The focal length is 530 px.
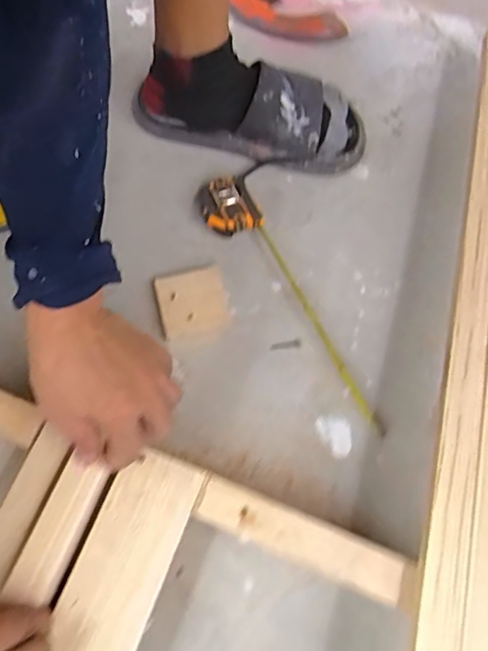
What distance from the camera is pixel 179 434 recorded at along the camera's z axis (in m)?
0.530

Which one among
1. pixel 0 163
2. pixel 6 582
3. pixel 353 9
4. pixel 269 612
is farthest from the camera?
pixel 353 9

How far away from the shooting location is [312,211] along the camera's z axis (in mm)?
618

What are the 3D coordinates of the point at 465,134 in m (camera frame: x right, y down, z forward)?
(0.250, -0.216, 0.573)

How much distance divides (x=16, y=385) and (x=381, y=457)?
369 millimetres

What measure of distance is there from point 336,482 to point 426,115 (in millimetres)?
440

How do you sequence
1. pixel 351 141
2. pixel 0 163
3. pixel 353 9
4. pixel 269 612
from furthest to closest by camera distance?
pixel 353 9
pixel 351 141
pixel 269 612
pixel 0 163

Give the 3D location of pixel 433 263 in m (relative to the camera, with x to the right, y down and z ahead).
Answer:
(0.225, -0.077, 0.628)

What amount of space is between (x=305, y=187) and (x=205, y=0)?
0.824 feet

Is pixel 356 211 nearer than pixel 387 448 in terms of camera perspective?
No

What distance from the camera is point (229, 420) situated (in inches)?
21.47

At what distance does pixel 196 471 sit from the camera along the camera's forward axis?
46.9 cm

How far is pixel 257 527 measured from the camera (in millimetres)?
460

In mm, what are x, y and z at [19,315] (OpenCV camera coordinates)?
(-241, -13, 564)

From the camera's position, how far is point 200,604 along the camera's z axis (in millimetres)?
505

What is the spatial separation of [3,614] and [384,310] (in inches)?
16.95

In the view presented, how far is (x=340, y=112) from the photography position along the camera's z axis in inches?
23.70

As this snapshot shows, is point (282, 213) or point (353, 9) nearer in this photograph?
point (282, 213)

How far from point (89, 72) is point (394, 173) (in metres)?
0.443

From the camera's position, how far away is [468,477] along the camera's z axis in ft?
1.508

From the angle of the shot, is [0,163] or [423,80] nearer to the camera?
[0,163]

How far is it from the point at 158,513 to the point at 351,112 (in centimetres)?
47.8

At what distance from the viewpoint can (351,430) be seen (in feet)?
1.798
